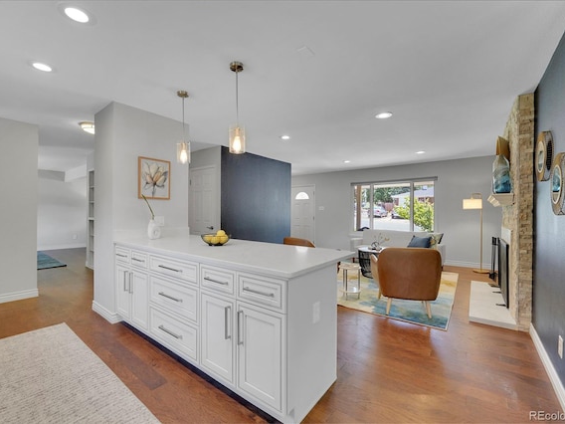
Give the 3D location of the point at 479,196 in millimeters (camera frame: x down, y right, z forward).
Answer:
(-339, 4341, 6048)

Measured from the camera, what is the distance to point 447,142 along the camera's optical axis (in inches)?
188

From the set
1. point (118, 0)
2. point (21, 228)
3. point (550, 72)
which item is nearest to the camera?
point (118, 0)

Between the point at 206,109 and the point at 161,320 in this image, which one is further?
the point at 206,109

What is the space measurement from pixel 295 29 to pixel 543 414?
2950 mm

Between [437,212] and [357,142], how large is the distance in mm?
3289

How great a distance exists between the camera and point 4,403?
1.71 meters

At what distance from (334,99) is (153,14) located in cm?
189

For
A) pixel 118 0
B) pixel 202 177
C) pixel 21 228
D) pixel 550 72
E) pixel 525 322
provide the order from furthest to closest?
pixel 202 177 > pixel 21 228 > pixel 525 322 > pixel 550 72 > pixel 118 0

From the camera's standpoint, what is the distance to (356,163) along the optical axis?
6792mm

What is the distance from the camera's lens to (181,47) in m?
2.00

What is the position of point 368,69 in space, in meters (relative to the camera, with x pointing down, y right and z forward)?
(-1.23, 0.74, 2.34)

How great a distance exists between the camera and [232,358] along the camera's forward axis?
5.71 ft

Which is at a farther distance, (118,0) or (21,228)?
(21,228)

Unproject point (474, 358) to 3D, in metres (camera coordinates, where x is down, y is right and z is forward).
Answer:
(1.27, 1.66, 2.37)

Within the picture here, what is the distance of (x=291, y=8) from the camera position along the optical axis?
63.8 inches

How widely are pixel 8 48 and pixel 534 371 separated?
4798 millimetres

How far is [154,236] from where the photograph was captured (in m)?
2.95

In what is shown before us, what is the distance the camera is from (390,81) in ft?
8.34

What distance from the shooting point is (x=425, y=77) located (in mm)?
2470

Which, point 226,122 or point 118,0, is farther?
point 226,122

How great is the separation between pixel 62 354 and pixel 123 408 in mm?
1080

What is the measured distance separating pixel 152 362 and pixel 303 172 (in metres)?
6.93
